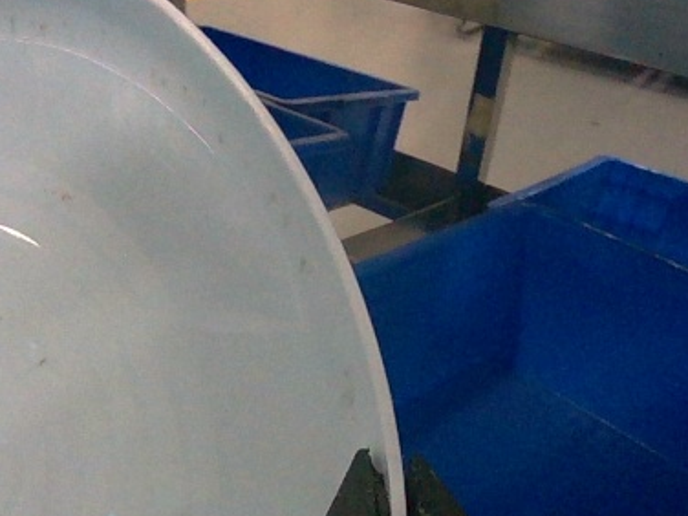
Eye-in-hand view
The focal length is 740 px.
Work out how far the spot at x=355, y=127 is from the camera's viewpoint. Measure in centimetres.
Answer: 108.6
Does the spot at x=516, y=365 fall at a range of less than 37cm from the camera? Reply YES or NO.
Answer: NO
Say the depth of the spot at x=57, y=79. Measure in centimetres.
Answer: 12.0
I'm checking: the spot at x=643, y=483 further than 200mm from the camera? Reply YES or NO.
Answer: YES
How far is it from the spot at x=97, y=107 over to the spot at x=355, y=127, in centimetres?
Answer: 98.4
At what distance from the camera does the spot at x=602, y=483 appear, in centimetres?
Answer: 60.9
